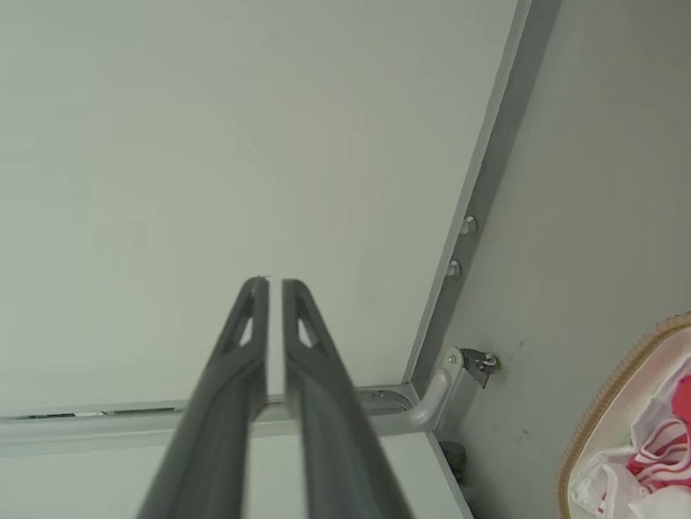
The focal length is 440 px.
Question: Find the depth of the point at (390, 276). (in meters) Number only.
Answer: 0.845

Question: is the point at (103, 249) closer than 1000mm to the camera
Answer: yes

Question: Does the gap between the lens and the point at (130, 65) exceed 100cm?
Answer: no

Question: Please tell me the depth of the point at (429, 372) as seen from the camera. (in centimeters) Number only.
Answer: 106.2

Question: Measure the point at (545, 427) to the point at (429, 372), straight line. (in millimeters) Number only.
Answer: 355

